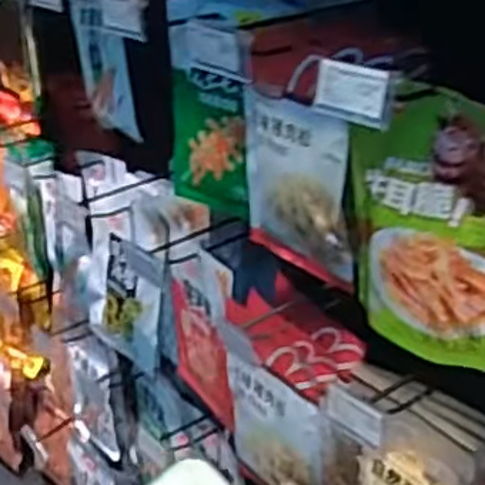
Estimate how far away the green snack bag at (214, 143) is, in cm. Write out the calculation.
Endpoints: (205, 70), (212, 210)
True size ≈ 17.0 cm
Size in pixels = √((212 - 205)² + (210 - 70)²) = 140 px
Focal length ≈ 850 px
Distance from the camera = focal length · true size / size in pixels = 850 · 17.0 / 140 = 103.2 cm
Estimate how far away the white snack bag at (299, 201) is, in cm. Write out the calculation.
Endpoints: (247, 88), (351, 290)
True size ≈ 23.8 cm
Size in pixels = √((351 - 247)² + (290 - 88)²) = 227 px
Distance from the camera = focal length · true size / size in pixels = 850 · 23.8 / 227 = 89.1 cm
